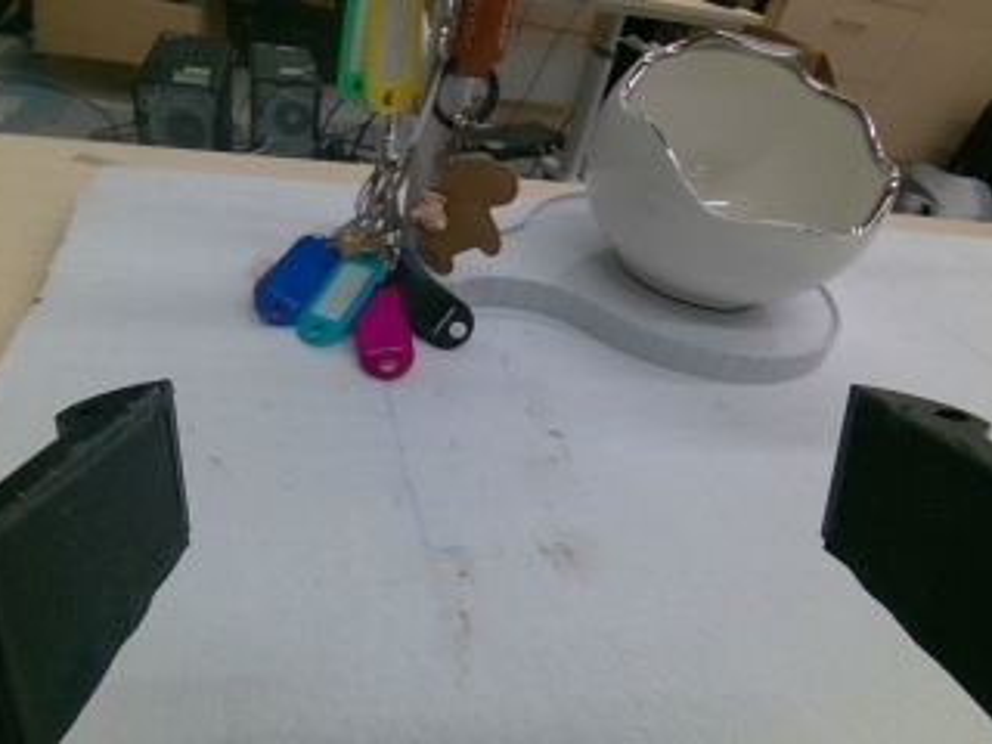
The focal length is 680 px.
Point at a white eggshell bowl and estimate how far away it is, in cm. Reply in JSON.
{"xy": [739, 178], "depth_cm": 36.1}
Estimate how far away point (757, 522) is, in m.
0.24
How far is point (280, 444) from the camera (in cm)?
22.8
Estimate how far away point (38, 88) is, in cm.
213.1
